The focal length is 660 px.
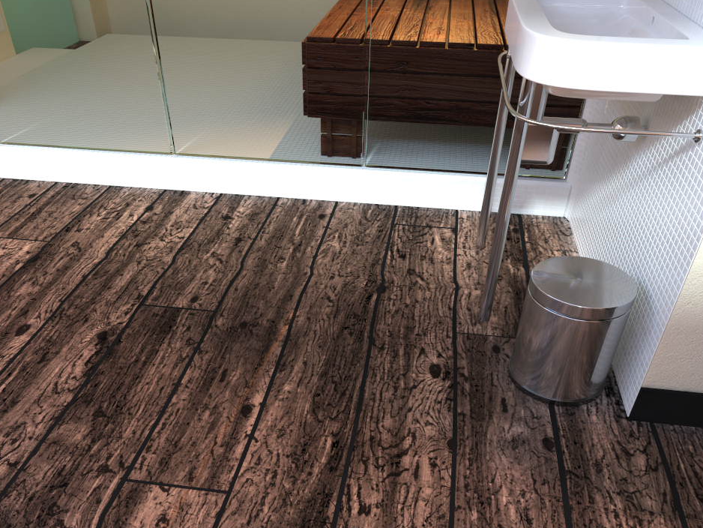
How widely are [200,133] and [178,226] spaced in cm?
36

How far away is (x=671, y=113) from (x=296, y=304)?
3.31 feet

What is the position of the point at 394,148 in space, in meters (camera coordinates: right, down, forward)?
(0.15, -0.39, 2.27)

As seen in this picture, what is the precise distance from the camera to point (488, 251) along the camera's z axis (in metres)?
2.09

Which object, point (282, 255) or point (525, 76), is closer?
point (525, 76)

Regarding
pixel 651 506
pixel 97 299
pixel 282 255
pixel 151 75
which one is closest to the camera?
pixel 651 506

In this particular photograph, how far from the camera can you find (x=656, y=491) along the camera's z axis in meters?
1.30

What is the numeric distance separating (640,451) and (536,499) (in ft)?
0.91

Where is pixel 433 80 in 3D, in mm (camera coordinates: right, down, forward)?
(260, -580, 2130)

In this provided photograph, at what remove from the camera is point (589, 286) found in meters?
1.39

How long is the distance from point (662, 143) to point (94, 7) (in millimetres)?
1740

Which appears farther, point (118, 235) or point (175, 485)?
point (118, 235)

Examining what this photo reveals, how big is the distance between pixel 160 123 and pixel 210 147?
0.61ft

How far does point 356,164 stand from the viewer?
91.6 inches

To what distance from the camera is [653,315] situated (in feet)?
4.50

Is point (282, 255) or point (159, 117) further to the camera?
point (159, 117)

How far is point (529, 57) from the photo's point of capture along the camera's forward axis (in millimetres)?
1260

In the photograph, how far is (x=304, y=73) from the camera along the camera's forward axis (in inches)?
85.6

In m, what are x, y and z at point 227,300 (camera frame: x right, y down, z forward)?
(-0.34, 0.10, 1.83)

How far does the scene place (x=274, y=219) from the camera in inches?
88.9

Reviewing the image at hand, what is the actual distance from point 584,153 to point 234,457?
1.48 m

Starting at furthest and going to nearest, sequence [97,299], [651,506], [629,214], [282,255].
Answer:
[282,255], [97,299], [629,214], [651,506]

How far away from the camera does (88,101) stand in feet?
7.63
